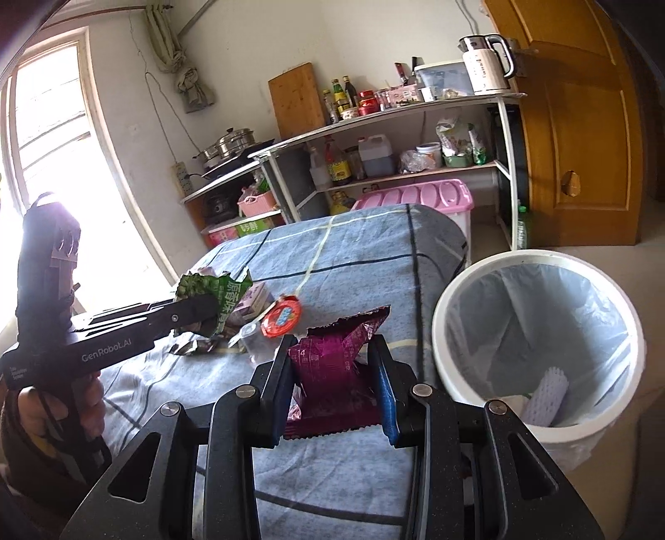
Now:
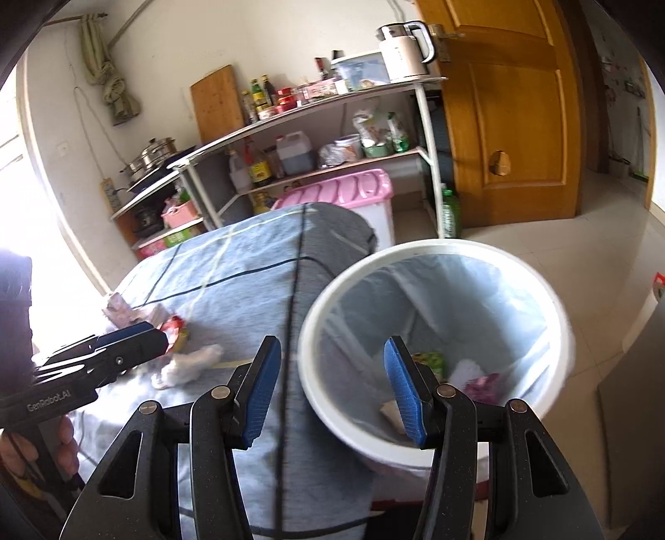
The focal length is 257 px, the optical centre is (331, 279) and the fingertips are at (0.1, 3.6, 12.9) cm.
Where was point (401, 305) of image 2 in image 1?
[500, 309]
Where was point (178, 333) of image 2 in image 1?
[299, 312]
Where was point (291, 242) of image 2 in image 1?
[403, 239]
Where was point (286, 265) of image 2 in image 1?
[403, 259]
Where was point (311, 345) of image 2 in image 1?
[443, 334]
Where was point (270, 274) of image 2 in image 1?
[387, 266]
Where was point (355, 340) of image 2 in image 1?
[464, 337]
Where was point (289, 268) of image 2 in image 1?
[407, 263]
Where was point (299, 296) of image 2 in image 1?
[423, 289]
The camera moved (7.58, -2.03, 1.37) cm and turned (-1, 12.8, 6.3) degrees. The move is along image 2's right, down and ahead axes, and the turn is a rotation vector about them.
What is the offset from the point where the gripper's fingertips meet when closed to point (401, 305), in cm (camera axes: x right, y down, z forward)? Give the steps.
In image 1: (500, 309)
Lens distortion: too large to triangulate
Estimated depth ~ 32.2 cm
Right of the camera ~ 9.1 cm
Down from the camera ~ 3.3 cm
From the fingertips = (right, down, depth) - fingertips = (9.1, 3.3, 32.2) - (0.1, 3.6, 12.9) = (9.0, -0.3, 19.3) cm
Would the fingertips close on that exact spot? no
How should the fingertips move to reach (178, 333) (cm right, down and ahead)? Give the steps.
In image 1: (299, 312)
Lens distortion: too large to triangulate
Estimated depth ~ 22.7 cm
Right of the camera ~ -15.8 cm
Down from the camera ~ 5.6 cm
From the fingertips = (right, down, depth) - fingertips = (-15.8, 5.6, 22.7) - (0.1, 3.6, 12.9) = (-15.9, 2.0, 9.8) cm
Would the fingertips close on that exact spot? no
